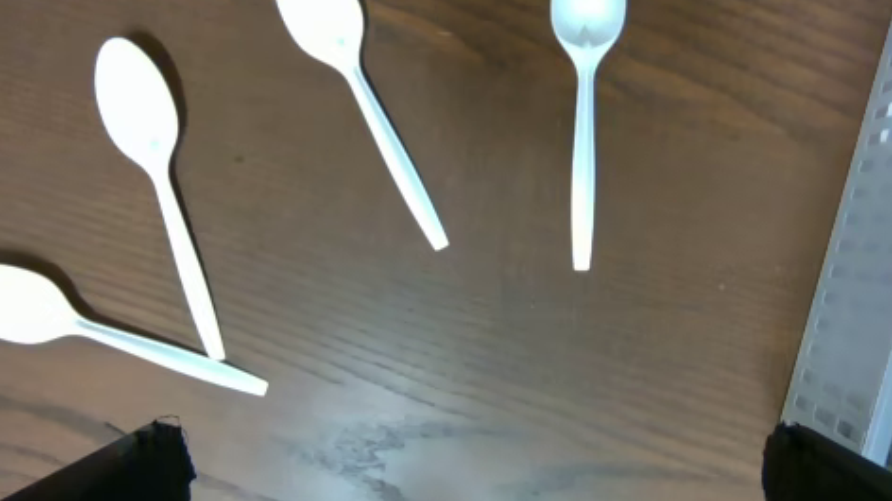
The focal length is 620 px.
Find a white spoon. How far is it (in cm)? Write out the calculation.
Position in the image: (138, 116)
Endpoints: (113, 37), (220, 360)
Span in pixels = sqrt((220 - 113)^2 + (360 - 37)^2) = 340 px
Physical span: about 17.1 cm
Depth = focal length * physical span / span in pixels = 620 * 17.1 / 340 = 31.2 cm
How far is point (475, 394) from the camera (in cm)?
32.0
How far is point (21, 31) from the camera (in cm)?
31.5
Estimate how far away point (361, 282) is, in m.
0.318
